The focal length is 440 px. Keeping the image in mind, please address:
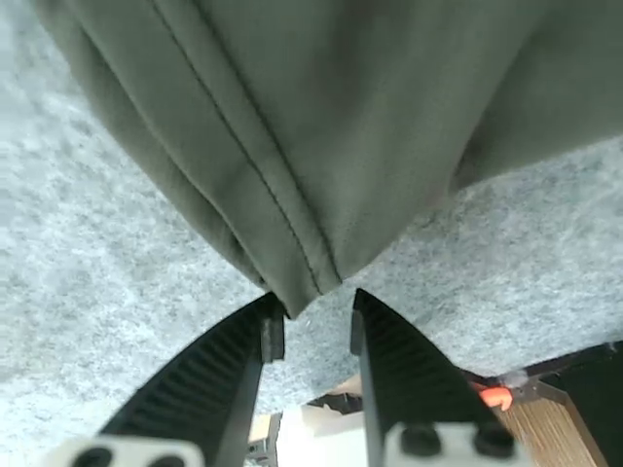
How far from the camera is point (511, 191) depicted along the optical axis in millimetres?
133

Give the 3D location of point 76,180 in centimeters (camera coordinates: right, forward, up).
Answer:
(-5.9, 11.1, 1.4)

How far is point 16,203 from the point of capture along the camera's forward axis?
11.3cm

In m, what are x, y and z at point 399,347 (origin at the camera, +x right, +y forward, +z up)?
(0.021, 0.102, -0.026)

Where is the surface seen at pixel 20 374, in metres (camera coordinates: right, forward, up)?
(-0.111, 0.168, -0.053)

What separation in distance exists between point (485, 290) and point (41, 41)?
0.157m

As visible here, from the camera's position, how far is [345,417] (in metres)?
0.187

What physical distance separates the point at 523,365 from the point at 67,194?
0.694ft

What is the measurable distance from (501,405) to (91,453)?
21.8cm

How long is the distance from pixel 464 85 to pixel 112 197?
3.55 inches

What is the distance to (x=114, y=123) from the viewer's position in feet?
0.298

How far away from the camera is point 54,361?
0.540ft

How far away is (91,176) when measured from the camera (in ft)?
0.364

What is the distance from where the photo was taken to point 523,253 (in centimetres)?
15.5

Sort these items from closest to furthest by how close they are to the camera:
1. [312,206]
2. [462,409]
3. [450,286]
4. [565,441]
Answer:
[462,409]
[312,206]
[450,286]
[565,441]

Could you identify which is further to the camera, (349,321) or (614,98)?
(349,321)

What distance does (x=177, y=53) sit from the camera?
3.20 inches

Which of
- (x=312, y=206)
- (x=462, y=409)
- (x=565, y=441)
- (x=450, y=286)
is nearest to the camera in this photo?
(x=462, y=409)

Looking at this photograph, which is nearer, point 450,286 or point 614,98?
point 614,98

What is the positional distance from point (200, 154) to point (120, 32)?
0.086ft

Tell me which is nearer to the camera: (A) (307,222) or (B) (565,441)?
(A) (307,222)

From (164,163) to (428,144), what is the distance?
6.0cm

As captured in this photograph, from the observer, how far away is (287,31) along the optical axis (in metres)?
0.084
